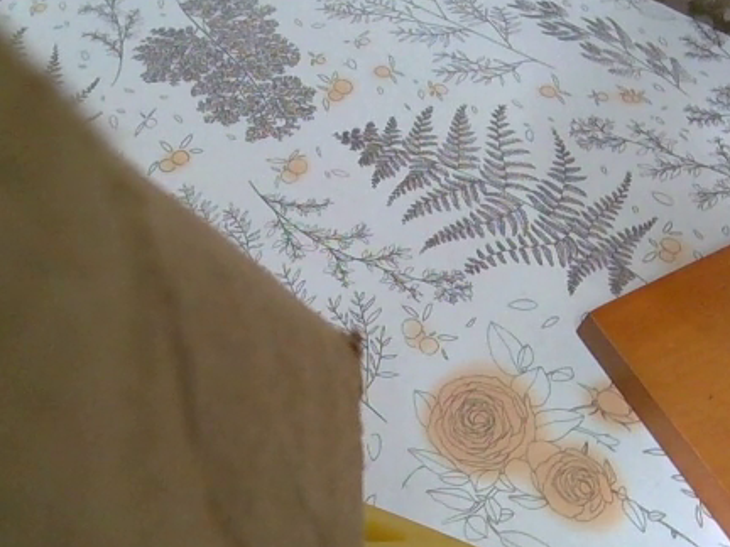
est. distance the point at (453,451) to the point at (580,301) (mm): 89
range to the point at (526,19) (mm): 390
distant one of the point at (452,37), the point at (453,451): point at (452,37)
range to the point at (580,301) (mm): 295
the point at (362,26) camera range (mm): 387
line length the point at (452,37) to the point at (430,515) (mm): 263
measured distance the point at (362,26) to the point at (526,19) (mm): 94
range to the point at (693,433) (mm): 248
